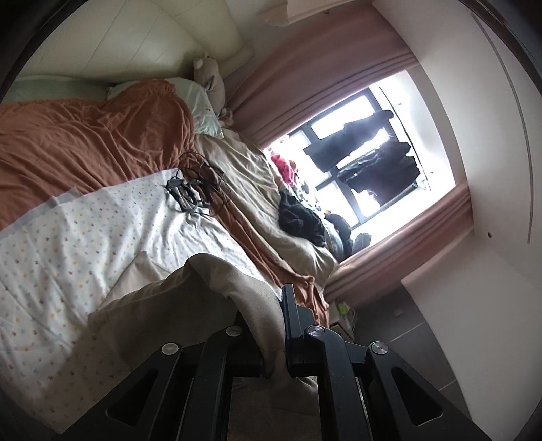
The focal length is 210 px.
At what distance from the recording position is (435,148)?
62.18 inches

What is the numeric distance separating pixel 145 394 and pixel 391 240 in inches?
78.98

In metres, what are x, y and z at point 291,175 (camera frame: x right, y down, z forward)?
(0.183, -0.569, 1.869)

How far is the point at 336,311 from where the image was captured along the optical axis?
1773mm

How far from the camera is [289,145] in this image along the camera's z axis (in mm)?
2278

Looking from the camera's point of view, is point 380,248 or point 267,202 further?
point 380,248

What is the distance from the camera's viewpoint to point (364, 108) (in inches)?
81.13

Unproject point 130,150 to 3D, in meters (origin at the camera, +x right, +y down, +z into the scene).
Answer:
(-0.479, -0.290, 0.536)

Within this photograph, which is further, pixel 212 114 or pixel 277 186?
pixel 277 186

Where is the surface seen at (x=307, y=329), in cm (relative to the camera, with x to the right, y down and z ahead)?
(1.5, 3.9, 8.0)

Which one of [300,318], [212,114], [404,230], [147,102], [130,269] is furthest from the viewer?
[404,230]

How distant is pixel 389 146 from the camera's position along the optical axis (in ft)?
6.102

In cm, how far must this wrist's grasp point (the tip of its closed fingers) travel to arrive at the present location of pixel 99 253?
39.6

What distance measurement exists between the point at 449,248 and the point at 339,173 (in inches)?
62.92

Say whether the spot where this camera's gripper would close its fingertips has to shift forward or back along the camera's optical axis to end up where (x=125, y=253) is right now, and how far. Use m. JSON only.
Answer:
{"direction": "forward", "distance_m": 0.251}

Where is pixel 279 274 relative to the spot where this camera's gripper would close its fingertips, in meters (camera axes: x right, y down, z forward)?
(0.039, 0.162, 0.924)

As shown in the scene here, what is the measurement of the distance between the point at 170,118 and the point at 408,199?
2.860 meters

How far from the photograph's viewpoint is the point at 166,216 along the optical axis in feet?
1.903

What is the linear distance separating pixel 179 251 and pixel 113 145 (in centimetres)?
40.6

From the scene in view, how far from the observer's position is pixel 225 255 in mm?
769

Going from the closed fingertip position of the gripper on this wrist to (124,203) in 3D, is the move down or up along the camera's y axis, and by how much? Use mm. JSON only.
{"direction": "up", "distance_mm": 122}

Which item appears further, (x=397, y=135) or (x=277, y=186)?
(x=397, y=135)

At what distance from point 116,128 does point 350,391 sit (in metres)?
0.818

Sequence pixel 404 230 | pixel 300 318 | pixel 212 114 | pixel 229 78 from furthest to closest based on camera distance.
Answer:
1. pixel 404 230
2. pixel 229 78
3. pixel 212 114
4. pixel 300 318

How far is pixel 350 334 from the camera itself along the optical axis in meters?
1.741

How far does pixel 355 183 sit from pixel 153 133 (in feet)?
6.070

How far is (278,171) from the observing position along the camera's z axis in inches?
66.31
